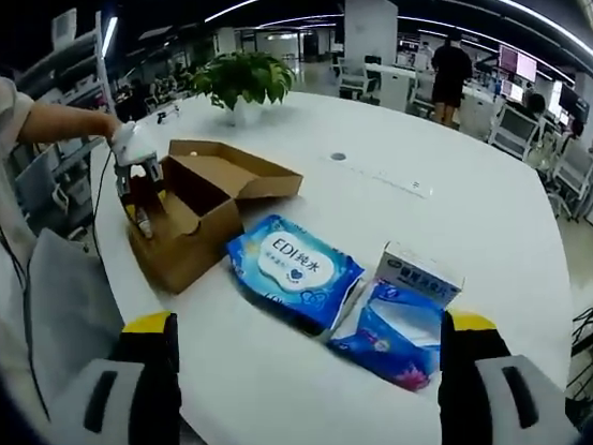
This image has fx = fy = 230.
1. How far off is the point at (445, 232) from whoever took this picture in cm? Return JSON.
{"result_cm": 35.6}
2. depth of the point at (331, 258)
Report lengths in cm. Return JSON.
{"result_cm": 29.9}
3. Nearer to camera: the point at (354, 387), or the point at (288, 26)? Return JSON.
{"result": "point at (354, 387)"}
